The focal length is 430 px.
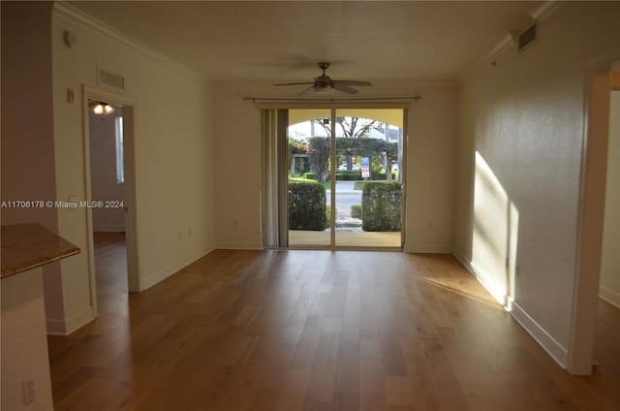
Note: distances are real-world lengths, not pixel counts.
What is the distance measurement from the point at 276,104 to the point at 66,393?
5.00 m

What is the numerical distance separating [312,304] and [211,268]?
2.00 metres

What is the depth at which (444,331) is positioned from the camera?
362 centimetres

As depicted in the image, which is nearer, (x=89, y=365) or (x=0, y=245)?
(x=0, y=245)

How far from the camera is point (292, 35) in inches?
165

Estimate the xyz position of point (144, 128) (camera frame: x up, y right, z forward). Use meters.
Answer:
(0.86, -1.84, 4.82)

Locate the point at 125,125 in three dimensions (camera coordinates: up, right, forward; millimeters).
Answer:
(846, -1954, 4586)

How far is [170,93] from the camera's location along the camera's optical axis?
17.8ft

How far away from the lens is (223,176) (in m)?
7.04

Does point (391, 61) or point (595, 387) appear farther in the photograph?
point (391, 61)

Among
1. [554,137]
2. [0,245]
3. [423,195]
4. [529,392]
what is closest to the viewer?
[0,245]

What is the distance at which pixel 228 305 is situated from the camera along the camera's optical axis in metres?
4.29

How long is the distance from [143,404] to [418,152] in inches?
211

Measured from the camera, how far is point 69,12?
11.4 feet

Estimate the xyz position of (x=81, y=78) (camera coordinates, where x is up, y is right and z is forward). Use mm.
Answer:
(1102, -1973, 3746)

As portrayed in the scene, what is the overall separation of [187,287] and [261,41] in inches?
110

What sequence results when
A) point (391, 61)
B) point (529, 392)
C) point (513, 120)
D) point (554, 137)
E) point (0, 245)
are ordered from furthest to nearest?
point (391, 61)
point (513, 120)
point (554, 137)
point (529, 392)
point (0, 245)

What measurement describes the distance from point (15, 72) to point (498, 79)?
4522 millimetres

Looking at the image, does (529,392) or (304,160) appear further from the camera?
(304,160)

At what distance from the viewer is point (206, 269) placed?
18.8ft

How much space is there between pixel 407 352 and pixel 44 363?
234cm

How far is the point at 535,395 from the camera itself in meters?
2.63

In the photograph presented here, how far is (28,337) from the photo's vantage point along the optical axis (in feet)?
6.22
